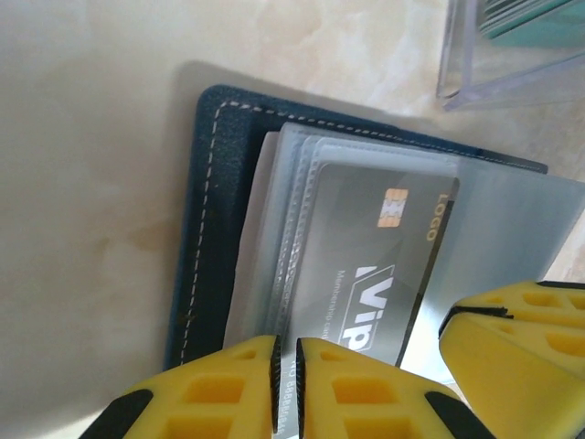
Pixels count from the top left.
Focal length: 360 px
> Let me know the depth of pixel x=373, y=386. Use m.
0.070
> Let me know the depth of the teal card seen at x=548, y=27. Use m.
0.100
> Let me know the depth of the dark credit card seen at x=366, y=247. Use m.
0.100
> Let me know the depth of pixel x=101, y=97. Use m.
0.064
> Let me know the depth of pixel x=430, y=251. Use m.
0.120
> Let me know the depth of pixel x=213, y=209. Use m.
0.080
